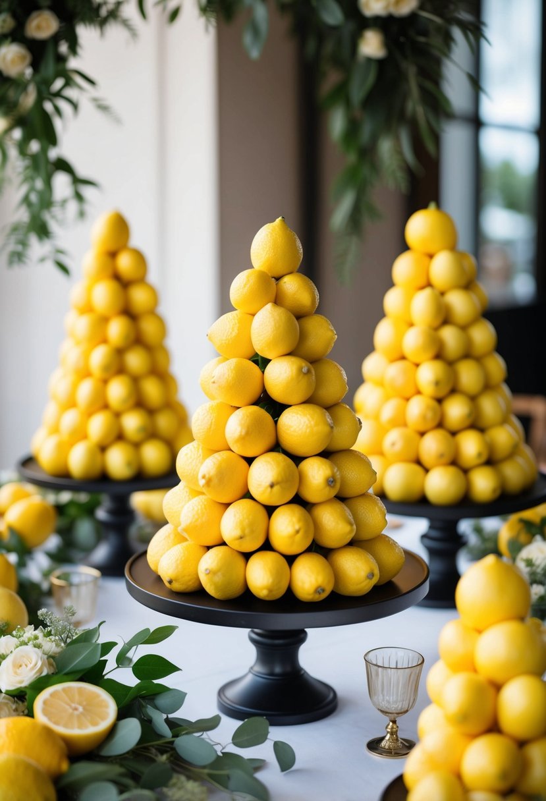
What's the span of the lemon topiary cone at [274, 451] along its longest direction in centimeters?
The object referred to as the lemon topiary cone at [274, 451] is roughly 40cm long.
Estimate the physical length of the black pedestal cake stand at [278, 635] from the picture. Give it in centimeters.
Physically, the black pedestal cake stand at [278, 635] is about 32cm in length.
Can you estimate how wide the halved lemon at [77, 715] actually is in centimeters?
Edge to edge, the halved lemon at [77, 715] spans 8cm.
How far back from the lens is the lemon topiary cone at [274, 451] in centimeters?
From the lens, the lemon topiary cone at [274, 451] is about 155cm away.
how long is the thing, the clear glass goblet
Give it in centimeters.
The estimated length of the clear glass goblet is 12cm.
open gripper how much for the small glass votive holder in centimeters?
Measured across, the small glass votive holder comes to 6cm.
